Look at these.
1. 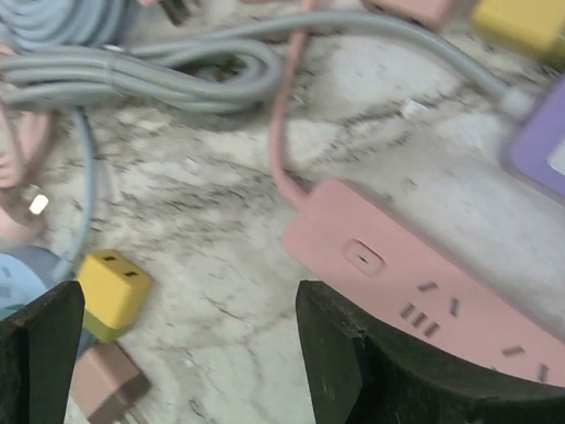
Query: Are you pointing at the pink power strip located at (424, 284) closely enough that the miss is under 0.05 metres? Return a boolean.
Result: false
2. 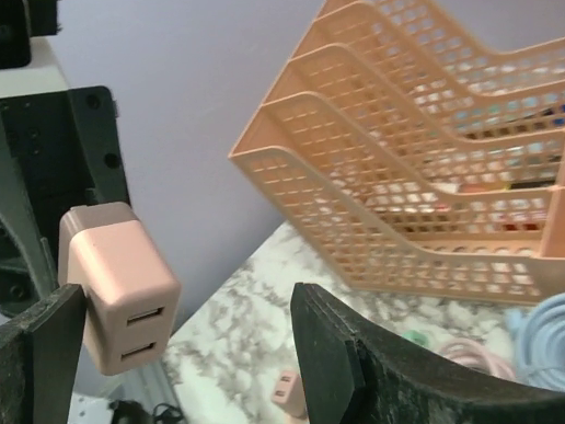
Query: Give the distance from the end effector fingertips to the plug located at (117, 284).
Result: Approximately 0.02 metres.
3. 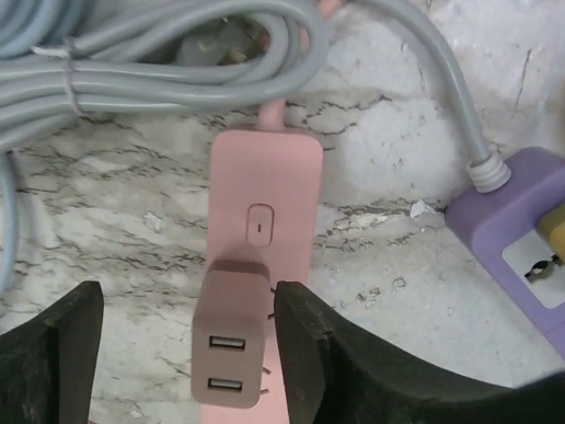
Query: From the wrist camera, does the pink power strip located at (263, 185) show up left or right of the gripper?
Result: Right, I think.
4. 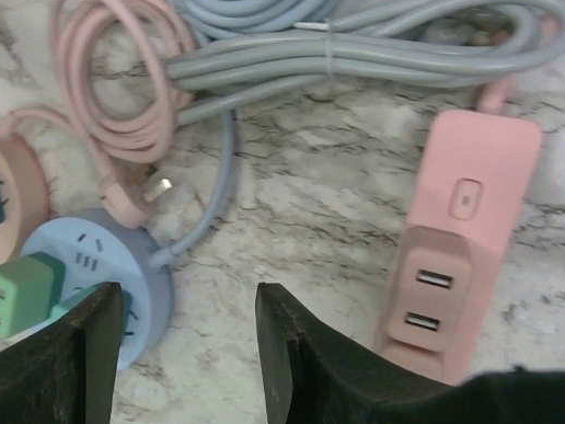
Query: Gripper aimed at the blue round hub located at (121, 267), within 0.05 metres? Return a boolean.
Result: false
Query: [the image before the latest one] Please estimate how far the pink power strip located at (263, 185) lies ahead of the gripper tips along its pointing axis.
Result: 0.05 metres along the approach axis.
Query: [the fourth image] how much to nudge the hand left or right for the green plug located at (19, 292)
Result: Looks like 0.10 metres to the left.
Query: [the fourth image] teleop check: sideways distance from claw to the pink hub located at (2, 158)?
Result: I'd say 0.13 metres to the left.
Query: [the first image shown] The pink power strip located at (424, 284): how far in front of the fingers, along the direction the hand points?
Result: Roughly 0.03 metres ahead of the tips.
